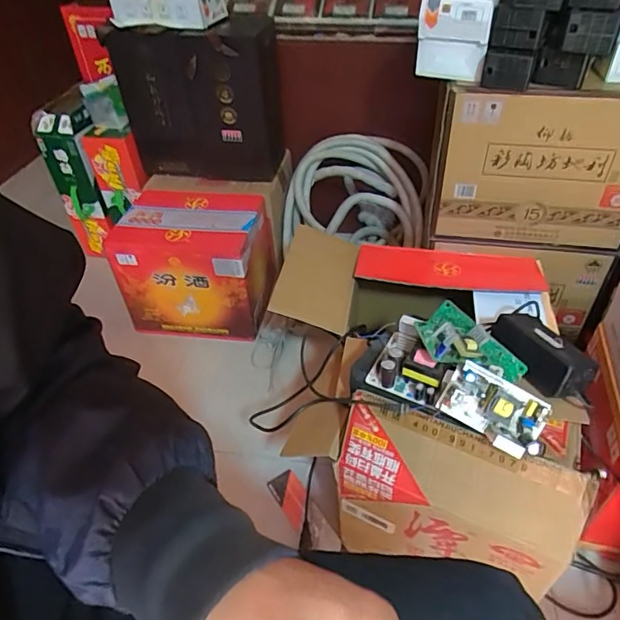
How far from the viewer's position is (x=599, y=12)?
0.678m

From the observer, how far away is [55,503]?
0.820 feet

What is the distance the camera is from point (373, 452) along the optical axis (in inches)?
26.51

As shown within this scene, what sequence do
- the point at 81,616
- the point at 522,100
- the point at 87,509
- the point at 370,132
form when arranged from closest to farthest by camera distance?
the point at 87,509
the point at 81,616
the point at 522,100
the point at 370,132

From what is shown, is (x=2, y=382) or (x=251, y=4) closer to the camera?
(x=2, y=382)

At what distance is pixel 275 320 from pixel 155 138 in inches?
21.44

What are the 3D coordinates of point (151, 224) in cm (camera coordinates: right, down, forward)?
(-36.5, -19.9, 112.9)

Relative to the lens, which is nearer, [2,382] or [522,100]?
[2,382]

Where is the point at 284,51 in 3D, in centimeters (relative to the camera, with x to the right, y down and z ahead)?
(-6.4, -65.4, 120.2)

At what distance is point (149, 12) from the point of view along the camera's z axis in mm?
1026

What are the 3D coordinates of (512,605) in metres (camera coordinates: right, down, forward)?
(0.154, 0.224, 0.373)

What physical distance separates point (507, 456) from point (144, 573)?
478mm

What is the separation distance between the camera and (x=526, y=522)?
0.588 m

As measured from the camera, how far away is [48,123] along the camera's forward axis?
47.63 inches

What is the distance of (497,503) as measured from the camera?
0.603 metres

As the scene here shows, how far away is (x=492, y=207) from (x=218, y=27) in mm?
682

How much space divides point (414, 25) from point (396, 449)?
3.088 ft

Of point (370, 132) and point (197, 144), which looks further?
point (370, 132)

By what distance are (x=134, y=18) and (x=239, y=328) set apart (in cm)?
72.6

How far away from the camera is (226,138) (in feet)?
3.829

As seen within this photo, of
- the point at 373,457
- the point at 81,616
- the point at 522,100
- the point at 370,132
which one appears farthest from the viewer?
the point at 370,132

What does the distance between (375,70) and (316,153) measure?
253 millimetres

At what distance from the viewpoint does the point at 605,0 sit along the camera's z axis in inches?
27.18
